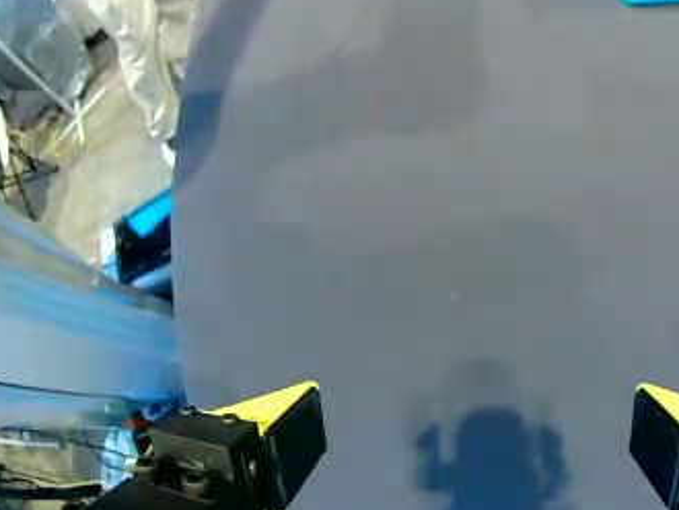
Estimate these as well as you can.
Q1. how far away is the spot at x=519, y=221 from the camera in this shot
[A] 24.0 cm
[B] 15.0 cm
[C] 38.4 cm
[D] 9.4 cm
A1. C

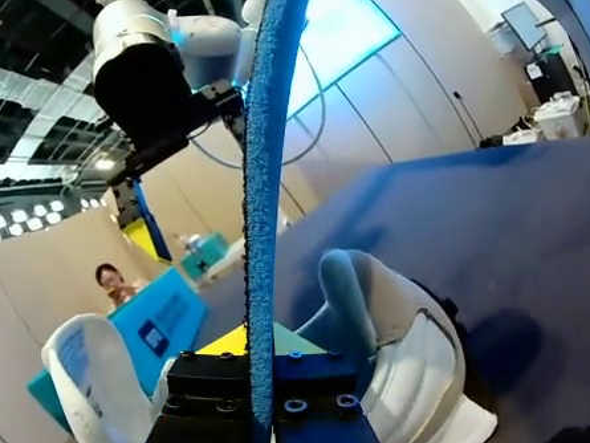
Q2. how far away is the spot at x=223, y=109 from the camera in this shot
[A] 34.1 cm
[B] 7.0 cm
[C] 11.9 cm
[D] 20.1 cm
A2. D

